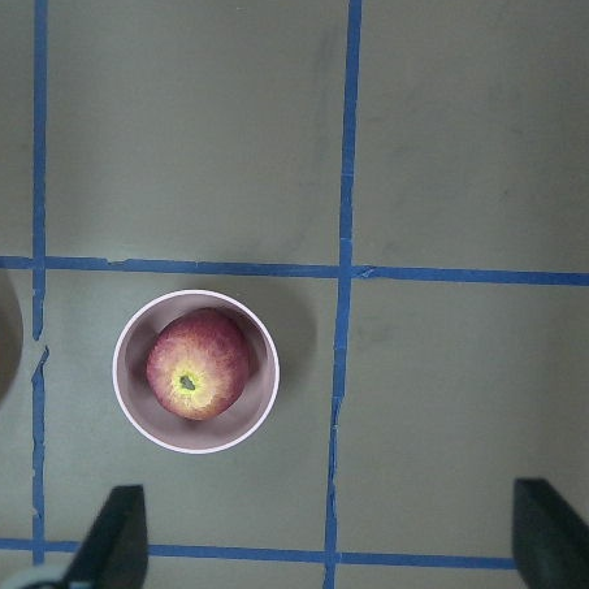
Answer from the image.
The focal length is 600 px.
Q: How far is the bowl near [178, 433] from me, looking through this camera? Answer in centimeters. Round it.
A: 45
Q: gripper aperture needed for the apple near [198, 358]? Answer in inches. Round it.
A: 3
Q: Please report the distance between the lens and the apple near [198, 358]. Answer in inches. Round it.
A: 16
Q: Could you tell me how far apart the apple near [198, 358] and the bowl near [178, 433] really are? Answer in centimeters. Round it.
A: 7
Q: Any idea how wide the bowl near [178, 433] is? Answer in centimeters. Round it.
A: 12
